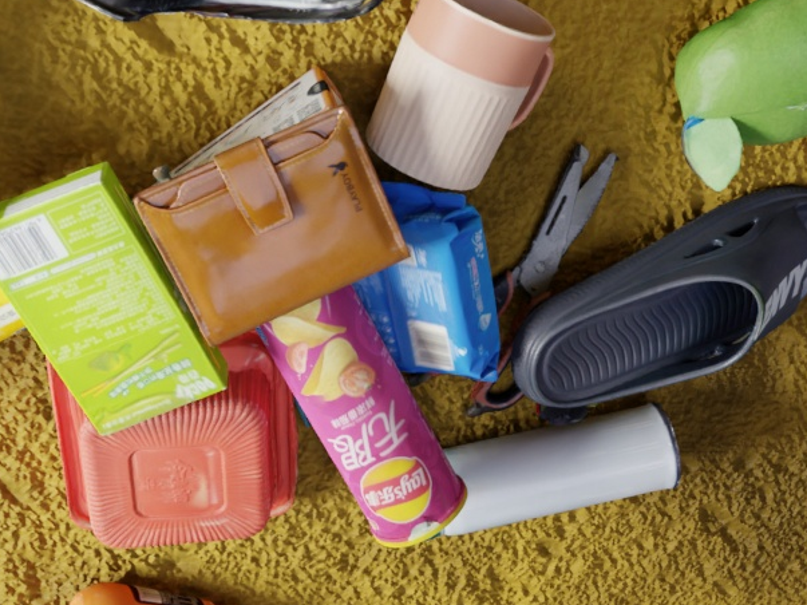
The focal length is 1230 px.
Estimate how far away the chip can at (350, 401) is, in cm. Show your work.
Edge pixels: (300, 306), (433, 537)
Actual span across the view ≈ 17.3 cm
Span in pixels = √((433 − 300)² + (537 − 306)²) = 267 px
Depth = focal length × actual span ÷ span in pixels = 1230 × 17.3 ÷ 267 = 79.7 cm
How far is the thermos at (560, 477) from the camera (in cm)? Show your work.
Edge pixels: (441, 531), (679, 479)
Actual span across the view ≈ 18.2 cm
Span in pixels = √((679 − 441)² + (531 − 479)²) = 244 px
Depth = focal length × actual span ÷ span in pixels = 1230 × 18.2 ÷ 244 = 91.7 cm
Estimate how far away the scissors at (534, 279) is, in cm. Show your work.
Edge pixels: (584, 144), (473, 413)
Actual span across the view ≈ 20.4 cm
Span in pixels = √((584 − 473)² + (413 − 144)²) = 291 px
Depth = focal length × actual span ÷ span in pixels = 1230 × 20.4 ÷ 291 = 86.2 cm
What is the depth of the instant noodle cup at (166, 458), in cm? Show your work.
Edge pixels: (62, 467), (298, 429)
Actual span across the view ≈ 16.1 cm
Span in pixels = √((298 − 62)² + (467 − 429)²) = 239 px
Depth = focal length × actual span ÷ span in pixels = 1230 × 16.1 ÷ 239 = 82.9 cm
